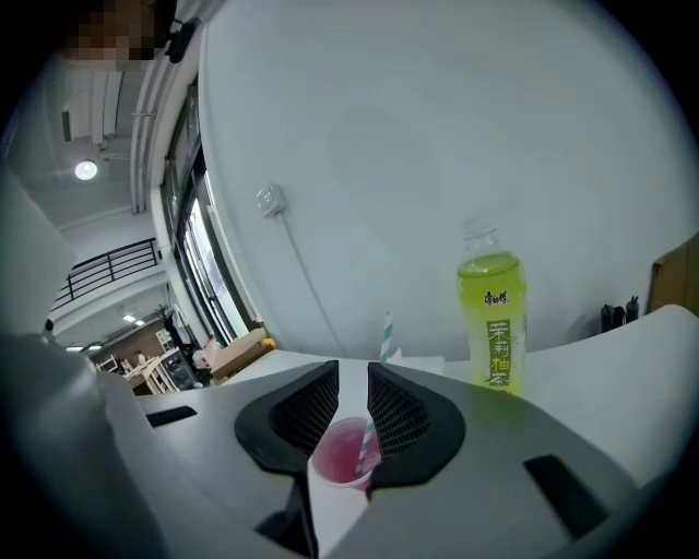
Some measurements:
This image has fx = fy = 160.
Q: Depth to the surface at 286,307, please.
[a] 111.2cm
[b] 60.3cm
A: b
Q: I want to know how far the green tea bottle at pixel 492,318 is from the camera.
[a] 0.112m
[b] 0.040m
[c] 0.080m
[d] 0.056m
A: a
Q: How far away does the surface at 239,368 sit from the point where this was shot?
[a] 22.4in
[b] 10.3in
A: a
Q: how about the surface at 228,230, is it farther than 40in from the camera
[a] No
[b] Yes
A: a
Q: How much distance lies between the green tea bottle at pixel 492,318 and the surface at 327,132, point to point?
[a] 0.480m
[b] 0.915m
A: a
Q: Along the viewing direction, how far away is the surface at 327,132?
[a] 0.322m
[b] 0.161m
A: a
